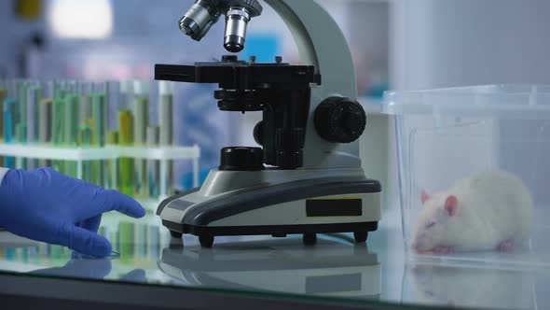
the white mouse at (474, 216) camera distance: 120 cm
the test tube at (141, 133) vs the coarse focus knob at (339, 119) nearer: the coarse focus knob
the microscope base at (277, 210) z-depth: 126 cm
